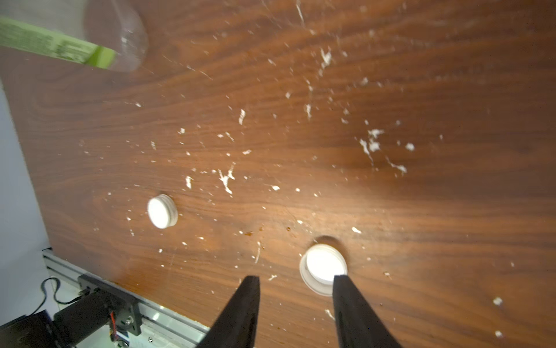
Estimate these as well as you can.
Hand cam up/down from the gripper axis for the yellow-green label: up
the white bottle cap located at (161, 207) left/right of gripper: left
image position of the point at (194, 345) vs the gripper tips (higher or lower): lower
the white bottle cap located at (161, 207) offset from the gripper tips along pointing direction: 14.0 cm
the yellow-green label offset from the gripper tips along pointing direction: 14.4 cm
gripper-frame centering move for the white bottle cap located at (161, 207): left by 16.2 cm, down by 5.6 cm
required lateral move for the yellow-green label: left
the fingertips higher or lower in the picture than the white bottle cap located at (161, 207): lower
